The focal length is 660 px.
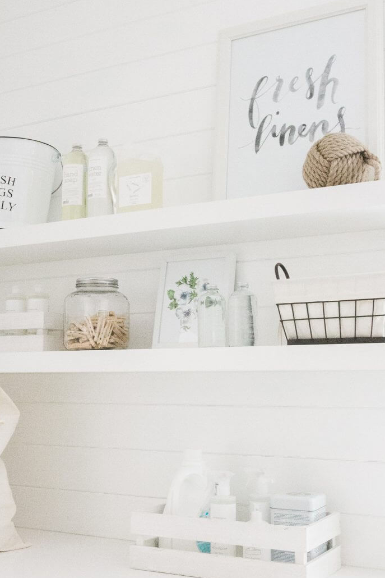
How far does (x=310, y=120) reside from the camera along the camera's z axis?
1569 millimetres

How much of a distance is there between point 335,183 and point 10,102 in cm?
119

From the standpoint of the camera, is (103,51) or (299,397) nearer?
(299,397)

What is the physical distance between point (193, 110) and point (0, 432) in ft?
3.14

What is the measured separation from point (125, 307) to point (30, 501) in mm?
647

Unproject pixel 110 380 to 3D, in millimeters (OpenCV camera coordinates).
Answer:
(-220, 245, 1778)

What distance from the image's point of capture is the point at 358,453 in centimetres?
146

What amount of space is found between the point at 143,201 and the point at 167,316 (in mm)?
293

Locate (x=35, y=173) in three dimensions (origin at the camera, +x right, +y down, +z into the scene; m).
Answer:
(-0.42, -0.31, 1.78)

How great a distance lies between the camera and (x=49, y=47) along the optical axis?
80.3 inches

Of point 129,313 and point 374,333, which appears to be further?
point 129,313

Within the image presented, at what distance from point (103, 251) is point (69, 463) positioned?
587 millimetres

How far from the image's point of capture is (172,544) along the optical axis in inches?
55.5

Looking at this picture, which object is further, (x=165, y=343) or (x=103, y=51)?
(x=103, y=51)

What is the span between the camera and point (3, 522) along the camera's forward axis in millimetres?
1553

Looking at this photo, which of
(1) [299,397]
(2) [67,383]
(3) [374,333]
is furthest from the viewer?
(2) [67,383]

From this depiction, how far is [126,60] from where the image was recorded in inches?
74.5

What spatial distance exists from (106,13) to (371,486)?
1.49 meters

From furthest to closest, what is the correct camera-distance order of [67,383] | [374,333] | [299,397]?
[67,383] > [299,397] > [374,333]

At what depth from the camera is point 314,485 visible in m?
1.49

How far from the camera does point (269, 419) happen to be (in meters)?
1.56

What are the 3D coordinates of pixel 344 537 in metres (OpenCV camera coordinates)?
(0.34, 0.55, 1.44)

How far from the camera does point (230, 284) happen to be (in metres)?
1.61
